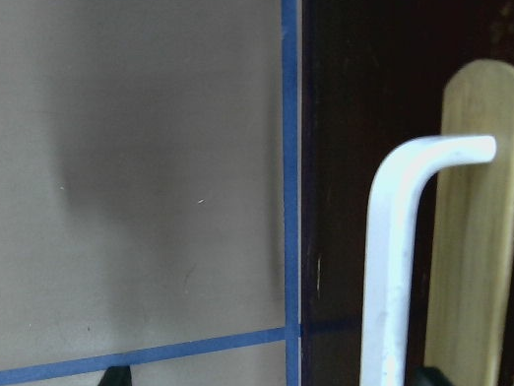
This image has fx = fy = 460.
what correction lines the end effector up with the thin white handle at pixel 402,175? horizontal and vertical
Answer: Right by 38mm; up by 58mm
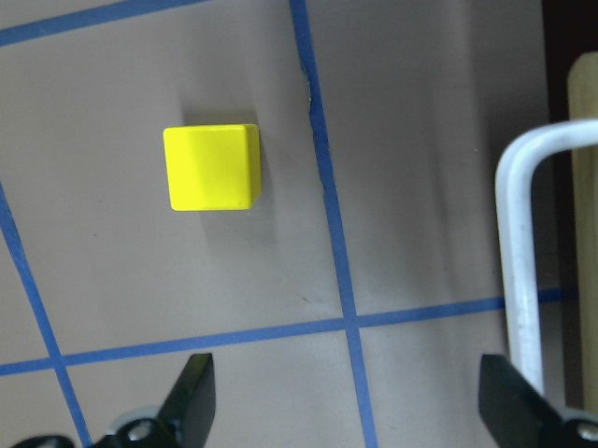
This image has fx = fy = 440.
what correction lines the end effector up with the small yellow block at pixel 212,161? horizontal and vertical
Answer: Left by 69mm; up by 53mm
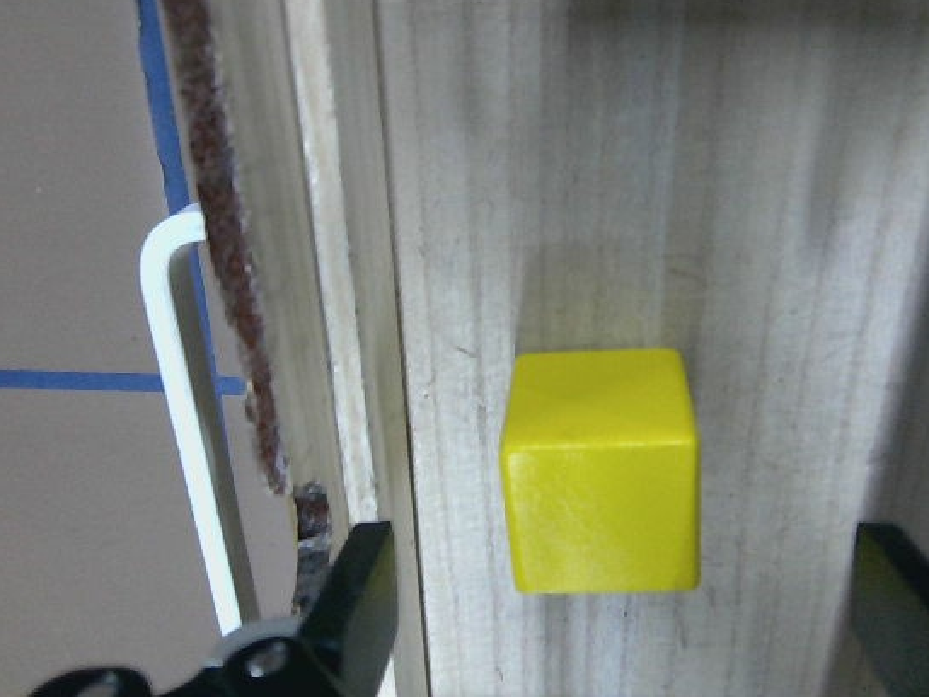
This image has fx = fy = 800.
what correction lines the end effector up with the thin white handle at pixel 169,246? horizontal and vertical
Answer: Left by 103mm; up by 41mm
